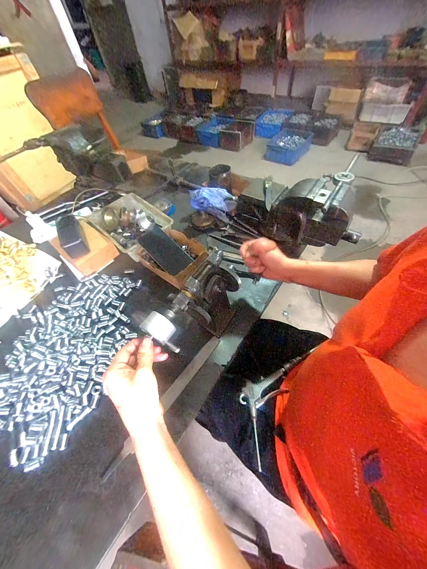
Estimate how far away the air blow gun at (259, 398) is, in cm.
51.4
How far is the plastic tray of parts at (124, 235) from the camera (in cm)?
69.7
